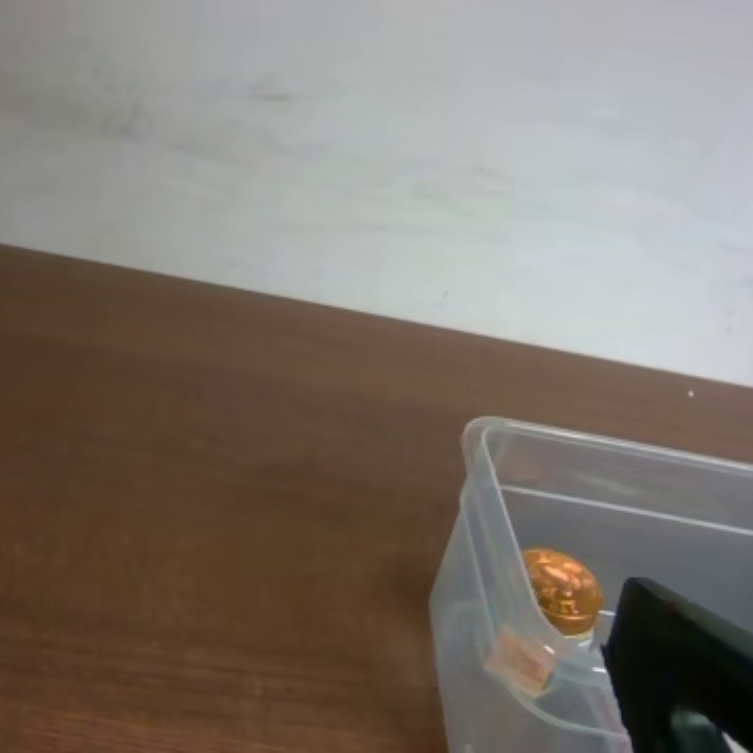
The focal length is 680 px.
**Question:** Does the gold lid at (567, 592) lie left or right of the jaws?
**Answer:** Right

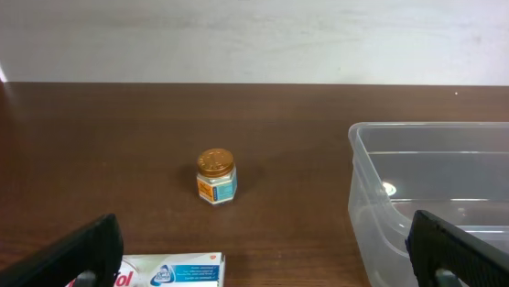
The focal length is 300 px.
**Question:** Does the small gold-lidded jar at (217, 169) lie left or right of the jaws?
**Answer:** Left

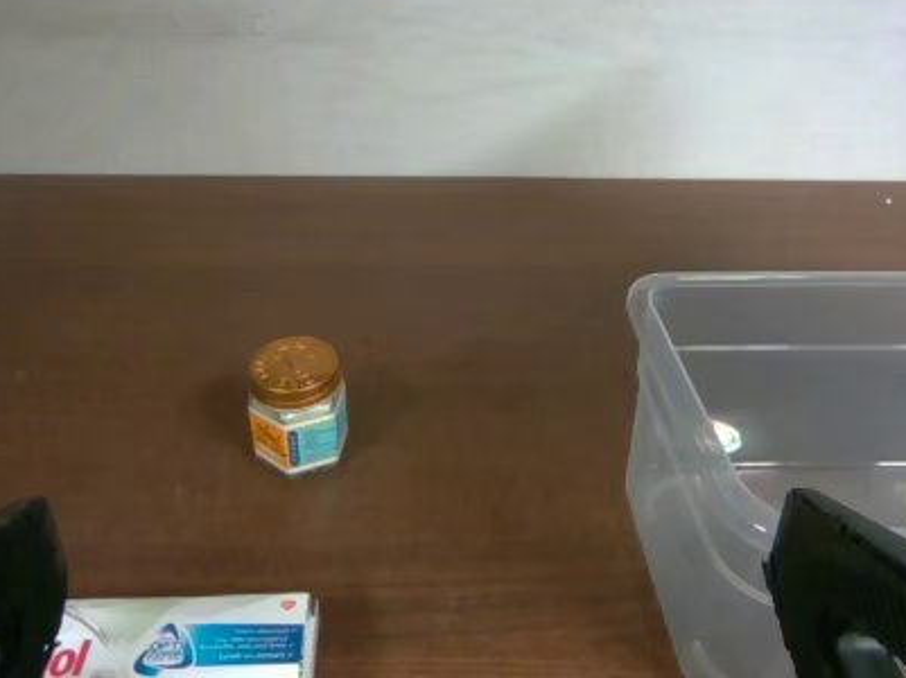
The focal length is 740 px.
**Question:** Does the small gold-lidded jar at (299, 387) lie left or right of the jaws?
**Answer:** Left

